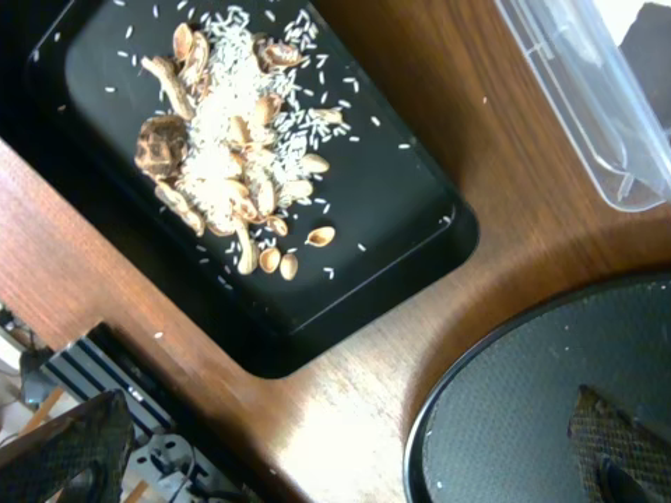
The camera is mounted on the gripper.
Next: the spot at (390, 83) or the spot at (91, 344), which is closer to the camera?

The spot at (390, 83) is nearer the lens.

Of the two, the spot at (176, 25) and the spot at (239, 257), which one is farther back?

The spot at (239, 257) is further.

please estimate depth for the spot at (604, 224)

Somewhere near 281 millimeters.

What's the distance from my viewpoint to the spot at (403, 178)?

Somewhere near 284 millimeters.

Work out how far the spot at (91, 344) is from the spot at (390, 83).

Around 294 millimeters, point to point.

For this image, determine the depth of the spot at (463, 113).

Close to 267 millimeters.

